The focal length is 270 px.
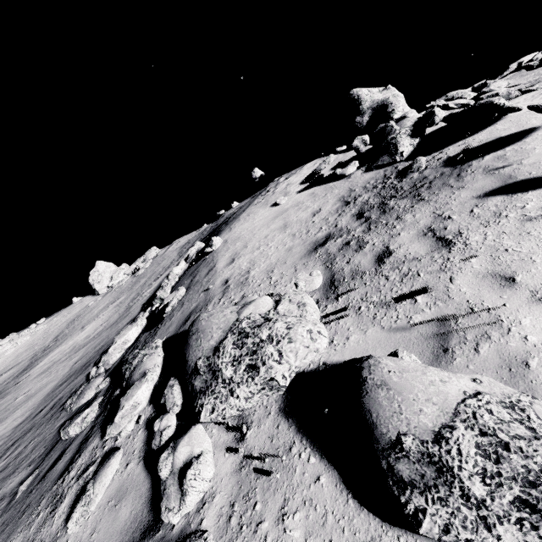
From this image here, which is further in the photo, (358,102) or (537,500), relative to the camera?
(358,102)

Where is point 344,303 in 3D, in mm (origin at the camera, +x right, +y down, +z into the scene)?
(1321, 588, 4887)

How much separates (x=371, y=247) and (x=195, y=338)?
160 inches

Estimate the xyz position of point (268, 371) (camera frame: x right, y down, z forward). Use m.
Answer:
(-0.04, 1.29, 3.48)

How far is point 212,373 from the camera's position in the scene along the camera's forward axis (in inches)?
161

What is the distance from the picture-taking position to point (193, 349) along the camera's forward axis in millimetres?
4715

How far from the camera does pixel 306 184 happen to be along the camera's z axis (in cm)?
1294

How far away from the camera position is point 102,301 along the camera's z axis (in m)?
24.7

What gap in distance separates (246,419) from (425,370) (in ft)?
8.25

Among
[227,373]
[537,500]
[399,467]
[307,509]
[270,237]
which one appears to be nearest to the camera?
[537,500]

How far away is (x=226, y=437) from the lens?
383cm

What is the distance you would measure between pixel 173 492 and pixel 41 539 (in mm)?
2851

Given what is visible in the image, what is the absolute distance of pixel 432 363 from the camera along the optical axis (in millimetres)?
3203

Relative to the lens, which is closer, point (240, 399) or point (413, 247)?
point (240, 399)

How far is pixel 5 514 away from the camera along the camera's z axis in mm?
5602

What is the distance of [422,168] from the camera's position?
7.68m

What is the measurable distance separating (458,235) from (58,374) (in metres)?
17.8

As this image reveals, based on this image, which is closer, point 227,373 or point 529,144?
point 227,373

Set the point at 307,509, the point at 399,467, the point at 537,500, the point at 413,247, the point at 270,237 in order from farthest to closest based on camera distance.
the point at 270,237, the point at 413,247, the point at 307,509, the point at 399,467, the point at 537,500

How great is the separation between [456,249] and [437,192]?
2569 millimetres

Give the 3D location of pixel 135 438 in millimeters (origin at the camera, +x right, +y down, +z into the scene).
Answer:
(-2398, 2951, 4781)

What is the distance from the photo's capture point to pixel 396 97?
1264 cm

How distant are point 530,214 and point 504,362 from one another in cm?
297
